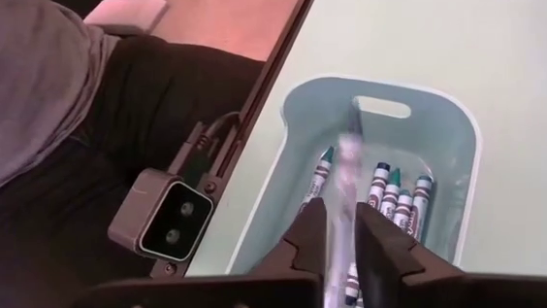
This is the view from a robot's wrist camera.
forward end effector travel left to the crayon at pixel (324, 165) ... 10 centimeters
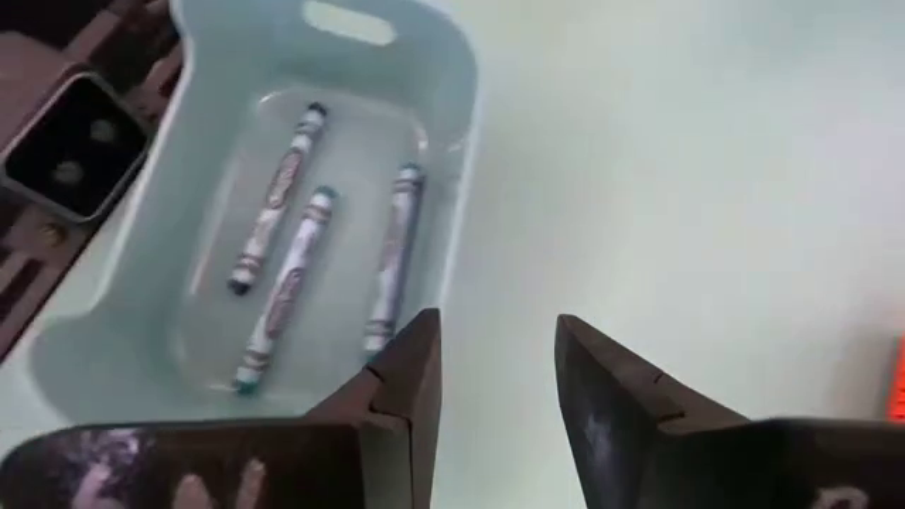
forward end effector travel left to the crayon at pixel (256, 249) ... 8 centimeters
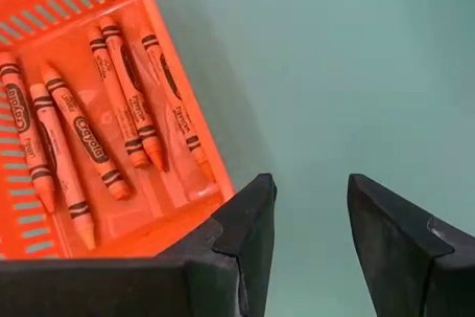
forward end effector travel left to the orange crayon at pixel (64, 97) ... 8 centimeters
